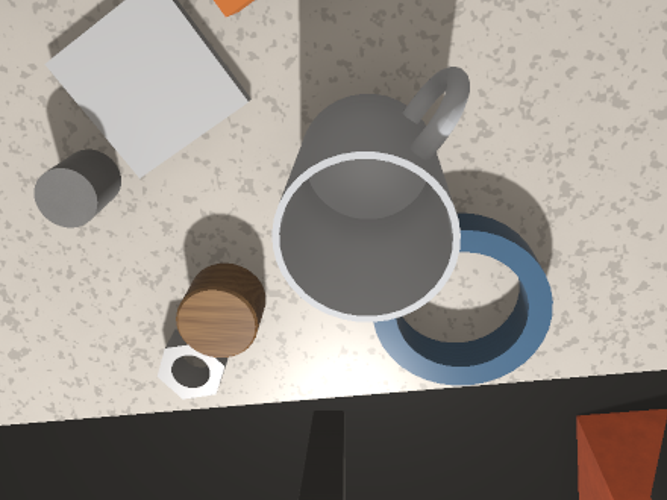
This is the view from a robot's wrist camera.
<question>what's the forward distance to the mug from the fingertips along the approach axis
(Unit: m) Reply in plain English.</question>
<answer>The gripper's remaining advance to be level with the mug is 0.232 metres.</answer>
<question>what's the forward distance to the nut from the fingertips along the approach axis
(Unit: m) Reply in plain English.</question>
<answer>The gripper's remaining advance to be level with the nut is 0.229 metres.</answer>
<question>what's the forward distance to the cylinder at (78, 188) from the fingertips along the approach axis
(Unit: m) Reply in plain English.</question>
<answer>The gripper's remaining advance to be level with the cylinder at (78, 188) is 0.208 metres.</answer>
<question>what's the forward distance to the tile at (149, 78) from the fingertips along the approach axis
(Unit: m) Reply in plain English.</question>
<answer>The gripper's remaining advance to be level with the tile at (149, 78) is 0.233 metres.</answer>
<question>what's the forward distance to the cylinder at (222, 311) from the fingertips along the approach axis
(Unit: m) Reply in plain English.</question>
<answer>The gripper's remaining advance to be level with the cylinder at (222, 311) is 0.206 metres.</answer>
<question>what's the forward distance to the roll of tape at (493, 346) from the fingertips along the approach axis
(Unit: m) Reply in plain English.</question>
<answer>The gripper's remaining advance to be level with the roll of tape is 0.219 metres.</answer>
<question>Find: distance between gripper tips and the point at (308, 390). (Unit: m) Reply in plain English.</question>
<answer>The distance separating the point at (308, 390) from the fingertips is 0.304 metres.</answer>
